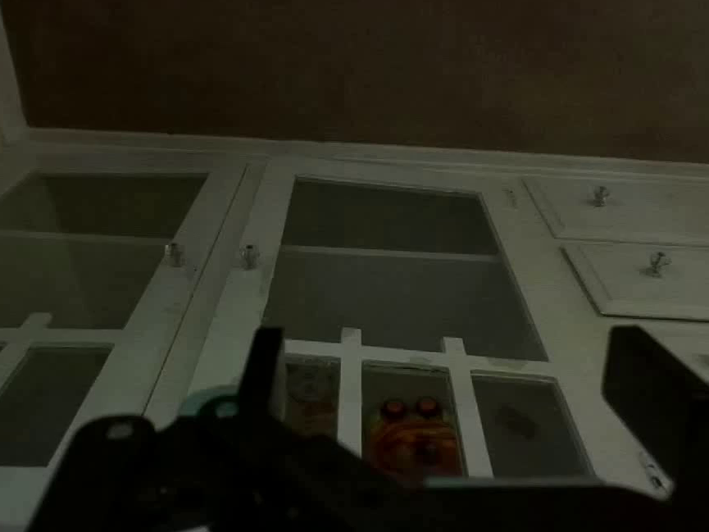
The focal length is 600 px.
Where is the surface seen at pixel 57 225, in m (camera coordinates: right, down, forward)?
(-0.505, -0.070, 1.008)

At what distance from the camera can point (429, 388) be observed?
732mm

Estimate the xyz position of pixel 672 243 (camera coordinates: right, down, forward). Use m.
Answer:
(0.535, -0.039, 1.033)

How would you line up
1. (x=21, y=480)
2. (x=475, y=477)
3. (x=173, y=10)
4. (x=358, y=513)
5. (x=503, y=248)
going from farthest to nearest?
(x=173, y=10) > (x=503, y=248) > (x=475, y=477) > (x=21, y=480) > (x=358, y=513)

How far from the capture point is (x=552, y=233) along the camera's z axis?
1.053 metres

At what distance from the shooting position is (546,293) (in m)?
0.883

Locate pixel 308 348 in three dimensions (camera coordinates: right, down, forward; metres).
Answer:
(-0.056, 0.101, 0.732)

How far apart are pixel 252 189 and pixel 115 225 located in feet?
0.846

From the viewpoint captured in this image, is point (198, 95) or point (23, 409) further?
point (198, 95)

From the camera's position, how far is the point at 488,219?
3.618 feet

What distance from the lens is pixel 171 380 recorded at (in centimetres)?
66.7

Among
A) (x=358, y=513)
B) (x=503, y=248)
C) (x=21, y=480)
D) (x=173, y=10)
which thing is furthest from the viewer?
(x=173, y=10)

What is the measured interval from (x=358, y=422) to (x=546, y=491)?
1.795 feet

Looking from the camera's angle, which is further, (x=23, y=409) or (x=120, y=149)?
(x=120, y=149)

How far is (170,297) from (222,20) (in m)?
0.643

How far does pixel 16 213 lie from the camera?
1.036 meters

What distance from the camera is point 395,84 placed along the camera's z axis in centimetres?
124.2

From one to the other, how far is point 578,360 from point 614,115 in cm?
71.9

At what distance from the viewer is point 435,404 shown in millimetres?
715

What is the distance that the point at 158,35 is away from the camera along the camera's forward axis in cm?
119.6

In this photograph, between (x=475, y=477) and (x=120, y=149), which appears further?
(x=120, y=149)

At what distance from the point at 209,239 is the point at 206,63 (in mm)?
470

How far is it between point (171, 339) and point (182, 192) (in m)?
0.483
